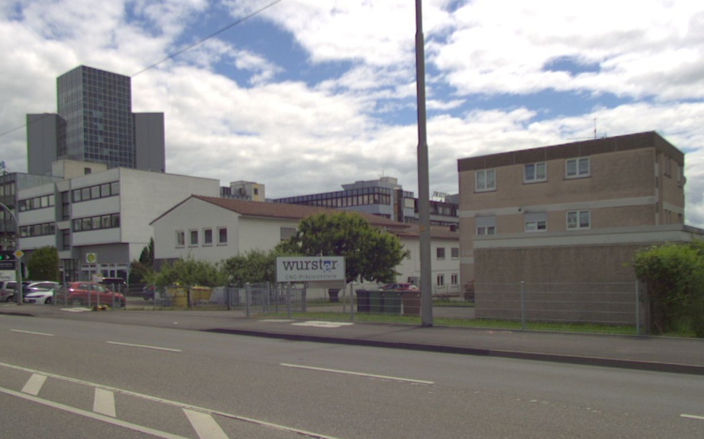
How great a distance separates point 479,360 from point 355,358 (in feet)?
7.36

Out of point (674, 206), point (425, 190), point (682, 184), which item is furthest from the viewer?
point (682, 184)

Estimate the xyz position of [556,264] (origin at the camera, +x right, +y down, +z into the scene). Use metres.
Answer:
(6.34, 1.39, 19.16)

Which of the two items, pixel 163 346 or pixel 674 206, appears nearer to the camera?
pixel 163 346

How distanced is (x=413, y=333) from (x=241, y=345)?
4008 mm

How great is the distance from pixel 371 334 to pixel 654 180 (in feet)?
80.8

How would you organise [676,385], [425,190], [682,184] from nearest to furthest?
[676,385], [425,190], [682,184]

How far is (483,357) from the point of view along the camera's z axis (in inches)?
435

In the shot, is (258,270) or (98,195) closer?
(258,270)

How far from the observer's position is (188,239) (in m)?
48.0

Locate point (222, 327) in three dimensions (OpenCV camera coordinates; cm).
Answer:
(-387, 315, 1737)

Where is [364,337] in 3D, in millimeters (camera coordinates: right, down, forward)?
(277, 2656, 13664)

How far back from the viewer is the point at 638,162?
33451 millimetres

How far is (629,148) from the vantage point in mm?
33748

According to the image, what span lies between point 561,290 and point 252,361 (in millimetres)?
11795

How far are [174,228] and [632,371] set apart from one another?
4409 cm

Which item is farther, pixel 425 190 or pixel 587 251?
pixel 587 251

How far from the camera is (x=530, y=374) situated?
910cm

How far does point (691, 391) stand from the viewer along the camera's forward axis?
789 cm

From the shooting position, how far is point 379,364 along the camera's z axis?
1021 centimetres

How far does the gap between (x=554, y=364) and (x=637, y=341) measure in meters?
2.52

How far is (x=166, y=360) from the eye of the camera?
10751 mm

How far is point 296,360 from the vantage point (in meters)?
10.7
